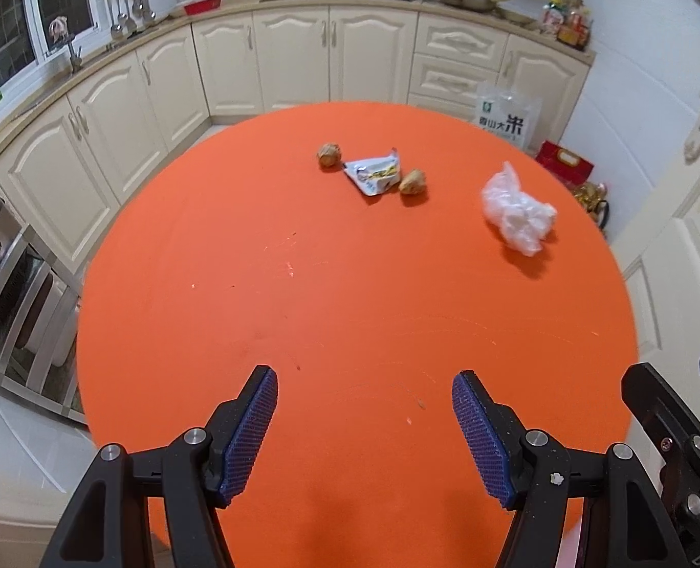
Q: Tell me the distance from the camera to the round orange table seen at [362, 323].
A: The distance from the camera to the round orange table seen at [362, 323] is 0.246 m.
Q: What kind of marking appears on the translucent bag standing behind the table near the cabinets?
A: Printed dark and green characters
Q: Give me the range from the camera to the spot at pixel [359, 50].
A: From where the picture was taken, the spot at pixel [359, 50] is about 1.269 m away.
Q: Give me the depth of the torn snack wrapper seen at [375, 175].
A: The torn snack wrapper seen at [375, 175] has a depth from the camera of 0.336 m.
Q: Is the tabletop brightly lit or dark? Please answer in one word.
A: Bright
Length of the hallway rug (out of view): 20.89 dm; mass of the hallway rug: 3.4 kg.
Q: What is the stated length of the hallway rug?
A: The stated length of the hallway rug is 20.89 dm.
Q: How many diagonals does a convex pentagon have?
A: A convex pentagon has five diagonals.
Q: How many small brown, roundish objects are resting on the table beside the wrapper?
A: There are two small brown, roundish objects beside the wrapper.
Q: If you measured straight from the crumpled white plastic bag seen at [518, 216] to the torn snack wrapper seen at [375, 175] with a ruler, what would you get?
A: The 3D distance between the crumpled white plastic bag seen at [518, 216] and the torn snack wrapper seen at [375, 175] comes to 0.157 m.
